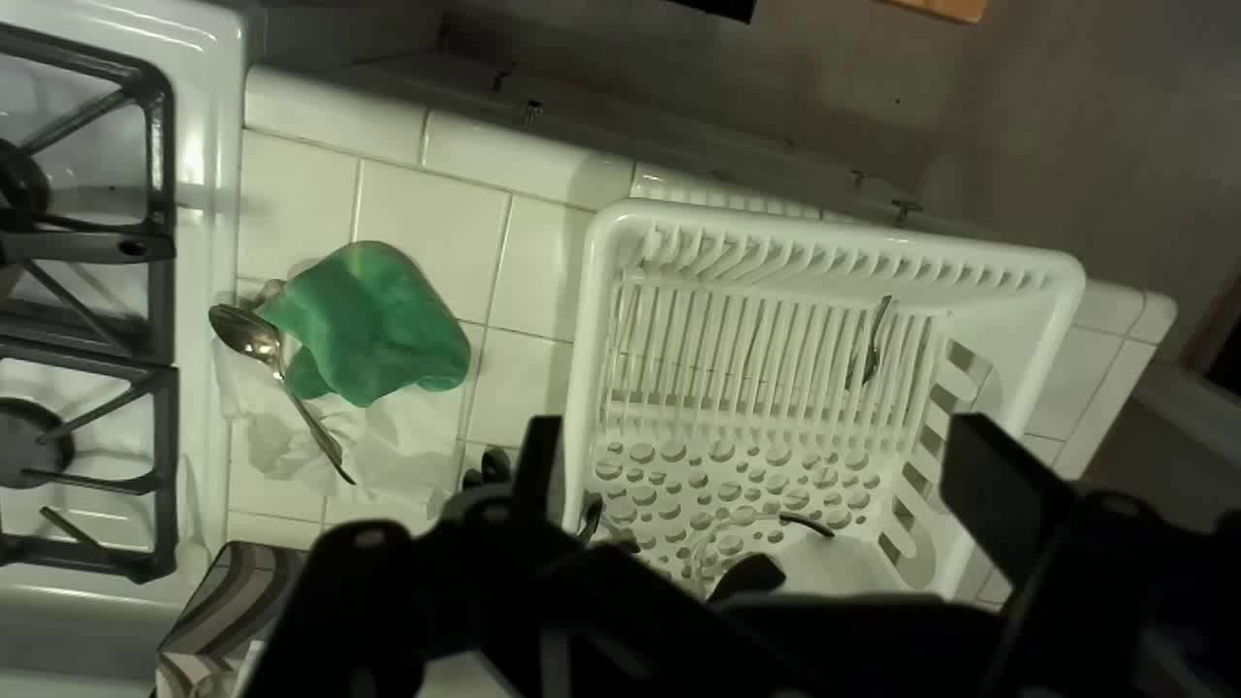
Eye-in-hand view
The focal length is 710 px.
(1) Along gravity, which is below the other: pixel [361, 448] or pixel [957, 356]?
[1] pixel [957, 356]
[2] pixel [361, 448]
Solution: [2] pixel [361, 448]
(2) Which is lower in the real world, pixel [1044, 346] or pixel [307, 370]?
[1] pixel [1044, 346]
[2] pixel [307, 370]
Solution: [2] pixel [307, 370]
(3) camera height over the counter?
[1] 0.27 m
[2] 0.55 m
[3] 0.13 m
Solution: [2] 0.55 m
